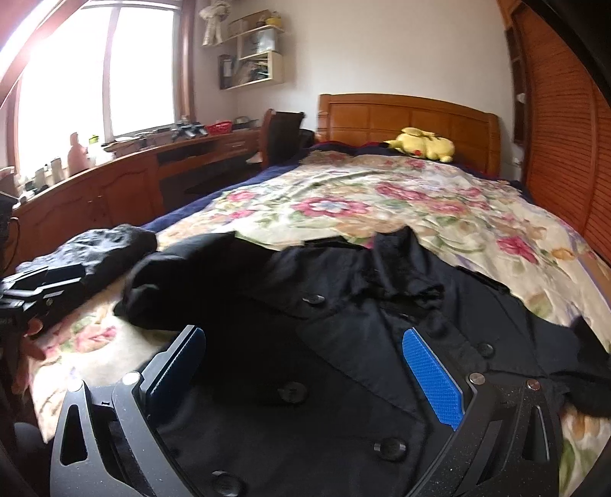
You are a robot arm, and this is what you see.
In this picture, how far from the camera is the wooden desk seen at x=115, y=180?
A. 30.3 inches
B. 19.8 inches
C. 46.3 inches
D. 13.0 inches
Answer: A
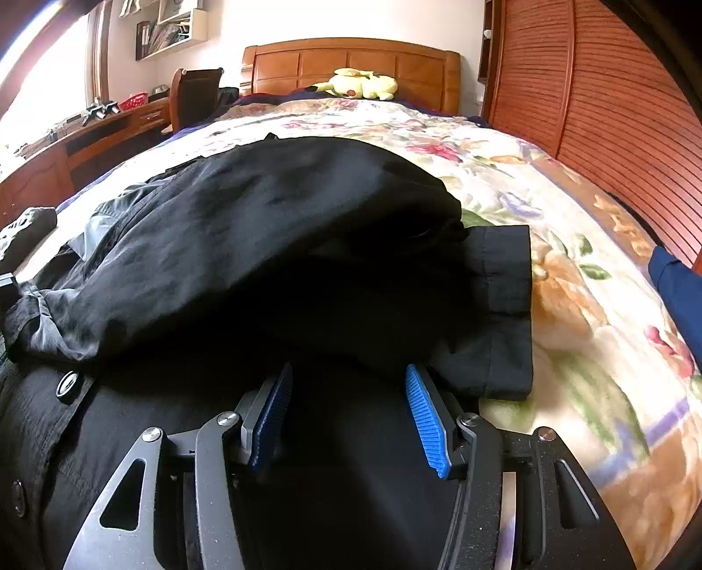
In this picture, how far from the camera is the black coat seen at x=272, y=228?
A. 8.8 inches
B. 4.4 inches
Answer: B
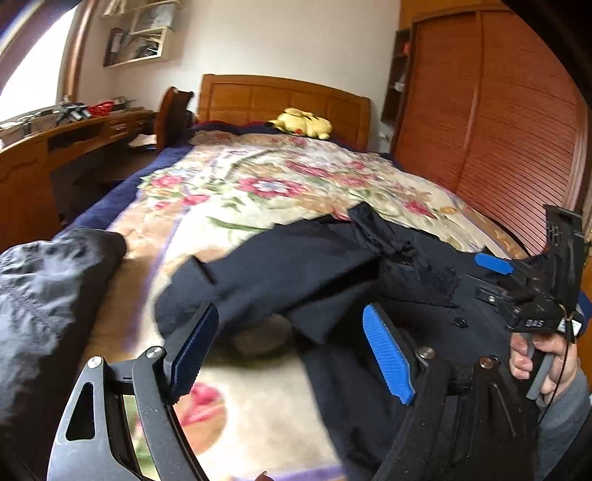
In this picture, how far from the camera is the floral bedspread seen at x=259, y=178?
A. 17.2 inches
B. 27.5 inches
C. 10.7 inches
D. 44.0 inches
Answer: B
